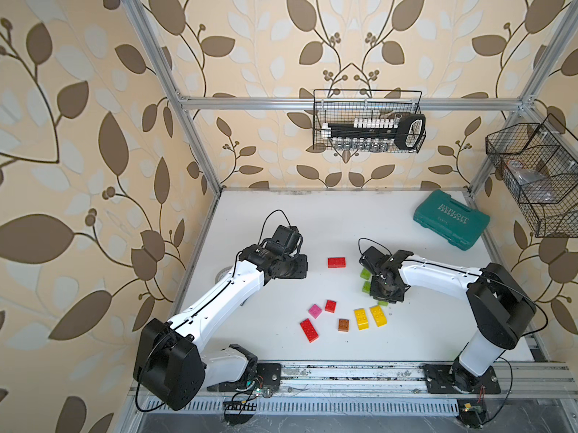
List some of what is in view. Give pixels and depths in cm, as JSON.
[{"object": "orange lego brick", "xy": [343, 324], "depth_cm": 83.7}, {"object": "small red lego brick", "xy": [331, 306], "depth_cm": 87.4}, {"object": "red long lego brick", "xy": [334, 262], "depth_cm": 97.3}, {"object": "black socket set holder", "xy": [405, 131], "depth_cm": 85.1}, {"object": "long red lego", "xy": [306, 325], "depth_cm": 83.5}, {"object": "green plastic tool case", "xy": [454, 221], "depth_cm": 105.0}]
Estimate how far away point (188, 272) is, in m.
1.03
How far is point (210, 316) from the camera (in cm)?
44.9
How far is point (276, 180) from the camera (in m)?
1.23
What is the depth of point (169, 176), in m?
0.92
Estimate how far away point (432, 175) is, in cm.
119.0
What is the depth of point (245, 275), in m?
0.53
